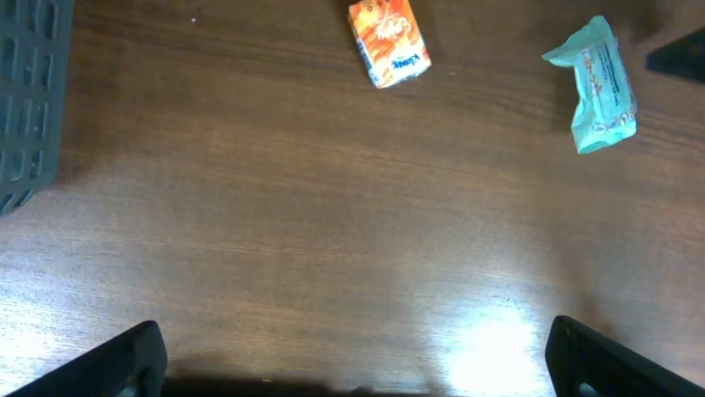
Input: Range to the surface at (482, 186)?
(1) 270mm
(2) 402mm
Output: 2
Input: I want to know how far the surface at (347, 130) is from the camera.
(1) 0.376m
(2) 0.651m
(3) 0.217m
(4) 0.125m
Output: 1
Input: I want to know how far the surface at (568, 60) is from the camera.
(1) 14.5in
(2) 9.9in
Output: 1
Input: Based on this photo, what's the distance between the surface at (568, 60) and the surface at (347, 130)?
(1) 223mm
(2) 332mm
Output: 1
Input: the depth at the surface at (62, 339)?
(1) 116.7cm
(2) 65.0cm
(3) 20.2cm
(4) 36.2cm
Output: 4
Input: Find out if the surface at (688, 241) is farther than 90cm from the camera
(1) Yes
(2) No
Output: 2
